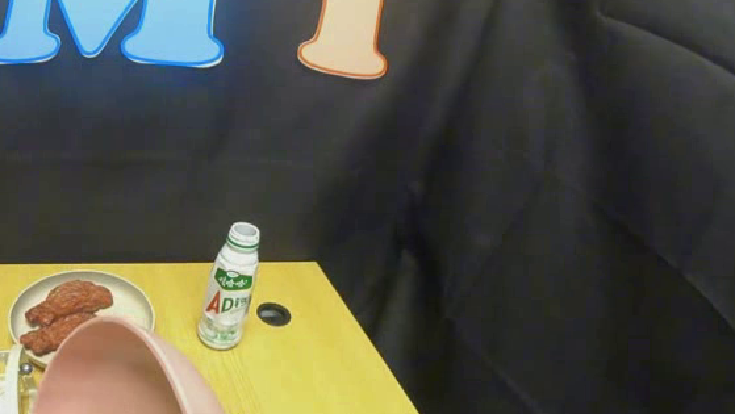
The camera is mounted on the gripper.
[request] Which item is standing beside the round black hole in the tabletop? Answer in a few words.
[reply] A white and green bottle
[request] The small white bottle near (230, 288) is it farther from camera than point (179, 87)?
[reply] no
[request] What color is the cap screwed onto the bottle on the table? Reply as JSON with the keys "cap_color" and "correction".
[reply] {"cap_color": null, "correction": "The bottle has no cap on it; its top is open."}
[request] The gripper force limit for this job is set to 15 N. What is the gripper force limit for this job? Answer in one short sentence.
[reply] The gripper force limit is 15 N.
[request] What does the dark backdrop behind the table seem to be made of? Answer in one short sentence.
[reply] It seems to be made of black fabric.
